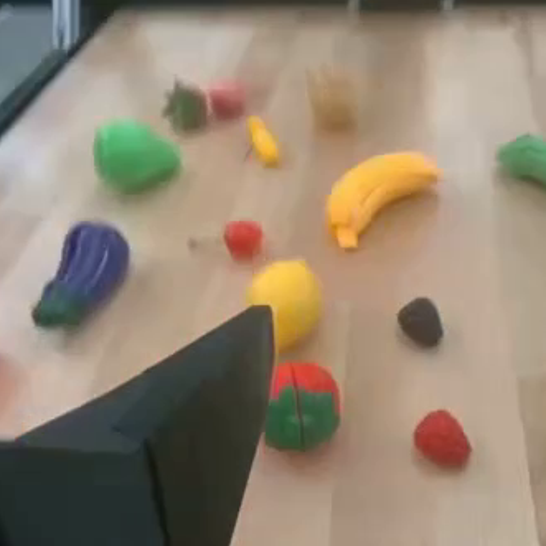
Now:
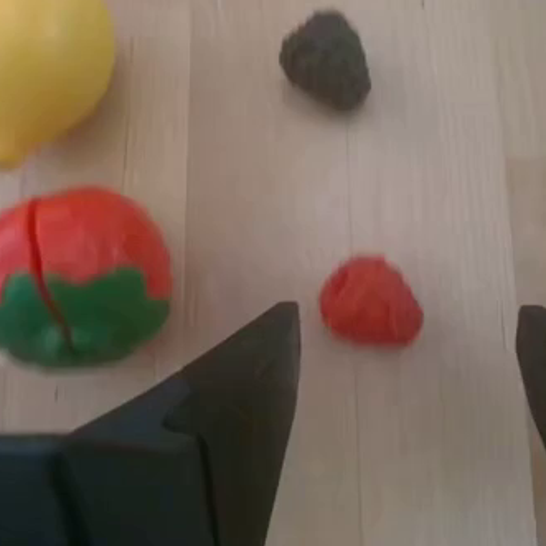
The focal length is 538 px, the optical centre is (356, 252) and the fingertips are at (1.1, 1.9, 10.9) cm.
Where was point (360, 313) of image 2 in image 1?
[436, 436]
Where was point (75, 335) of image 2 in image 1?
[303, 418]
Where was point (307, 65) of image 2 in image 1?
[411, 320]
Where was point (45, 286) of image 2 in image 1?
[297, 391]
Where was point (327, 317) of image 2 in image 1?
[418, 442]
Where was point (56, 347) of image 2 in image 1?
[295, 423]
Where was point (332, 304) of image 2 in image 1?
[420, 432]
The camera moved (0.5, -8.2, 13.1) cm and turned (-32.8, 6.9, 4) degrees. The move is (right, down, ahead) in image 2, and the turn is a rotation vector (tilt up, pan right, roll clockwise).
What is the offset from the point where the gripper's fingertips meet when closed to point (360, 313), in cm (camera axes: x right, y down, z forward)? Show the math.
In image 1: (436, 436)
Lens distortion: small
With the camera's turn undone = (436, 436) rotated by (32.8, -6.9, -4) degrees = (369, 115)
Shift in y = 115 − 313 = -198 px
Pixels from centre = 115 − 252 = -137 px
Depth = (focal length × move down − pixels from centre × move ahead) ÷ shift = (538 × (-8.2) − (-137) × 13.1) ÷ (-198) = (-4411.6 − (-1794.7)) ÷ (-198) = -2616.9 ÷ (-198) = 13.2 cm
Right of the camera = (x − centre x) × depth ÷ focal length = (360 − 356) × 13.2 ÷ 538 = 0.1 cm
Down from the camera = (y − centre y) × depth ÷ focal length = (313 − 252) × 13.2 ÷ 538 = 1.5 cm
From the fingertips = (right, down, depth) − fingertips = (0.1, 1.5, 13.2) − (1.1, 1.9, 10.9) = (-1.0, -0.4, 2.3) cm
If I closed now, would that point be between the fingertips? no
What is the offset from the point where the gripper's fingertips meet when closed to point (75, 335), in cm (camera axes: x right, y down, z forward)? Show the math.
In image 1: (303, 418)
Lens distortion: small
With the camera's turn undone = (303, 418) rotated by (32.8, -6.9, -4) degrees = (236, 107)
Shift in y = 107 − 335 = -228 px
Pixels from centre = 107 − 252 = -145 px
Depth = (focal length × move down − pixels from centre × move ahead) ÷ shift = (538 × (-8.2) − (-145) × 13.1) ÷ (-228) = (-4411.6 − (-1899.5)) ÷ (-228) = -2512.1 ÷ (-228) = 11.0 cm
Right of the camera = (x − centre x) × depth ÷ focal length = (75 − 356) × 11.0 ÷ 538 = -5.7 cm
Down from the camera = (y − centre y) × depth ÷ focal length = (335 − 252) × 11.0 ÷ 538 = 1.7 cm
From the fingertips = (right, down, depth) − fingertips = (-5.7, 1.7, 11.0) − (1.1, 1.9, 10.9) = (-6.8, -0.2, 0.1) cm
If I closed now, would that point be between the fingertips? no
